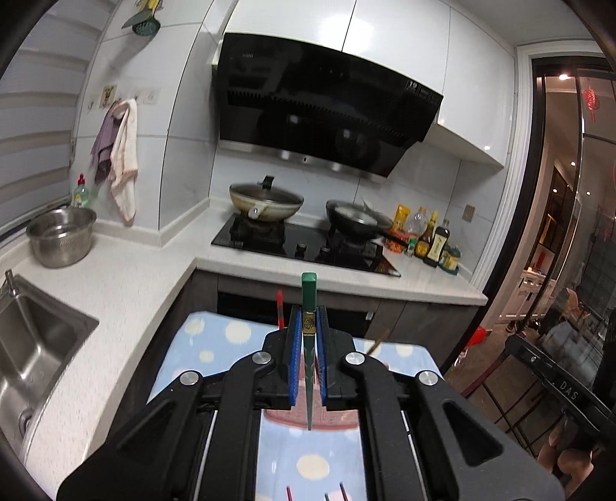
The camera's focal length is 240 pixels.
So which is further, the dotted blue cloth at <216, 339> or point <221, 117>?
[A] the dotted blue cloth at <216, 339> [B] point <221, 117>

B

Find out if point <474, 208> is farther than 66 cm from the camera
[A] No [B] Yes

B

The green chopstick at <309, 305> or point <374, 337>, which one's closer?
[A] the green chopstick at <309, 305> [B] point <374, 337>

A

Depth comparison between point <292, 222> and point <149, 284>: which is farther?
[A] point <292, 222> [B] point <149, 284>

A

